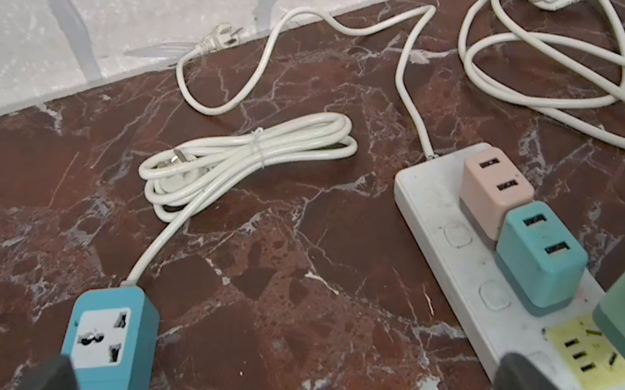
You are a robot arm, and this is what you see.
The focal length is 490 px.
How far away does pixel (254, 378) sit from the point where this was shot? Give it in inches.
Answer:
Roughly 13.2 inches from the viewpoint.
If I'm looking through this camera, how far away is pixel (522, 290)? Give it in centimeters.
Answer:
Estimated at 31.4 centimeters.
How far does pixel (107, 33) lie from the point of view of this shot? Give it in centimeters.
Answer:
I'd say 51.7 centimeters.
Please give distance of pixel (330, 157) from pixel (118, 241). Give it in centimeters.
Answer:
About 18.3 centimeters, straight-line.
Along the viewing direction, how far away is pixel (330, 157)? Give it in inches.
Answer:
Depth: 16.0 inches.
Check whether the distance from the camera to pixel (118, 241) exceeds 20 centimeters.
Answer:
Yes
